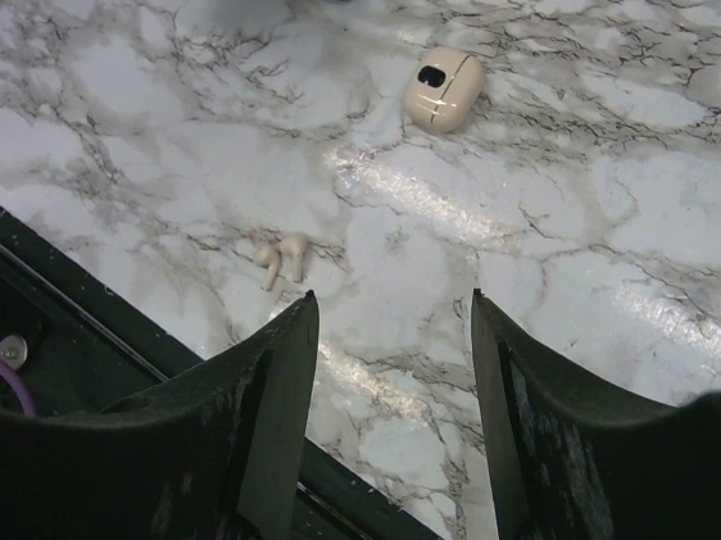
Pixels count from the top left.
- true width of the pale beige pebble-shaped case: 42 millimetres
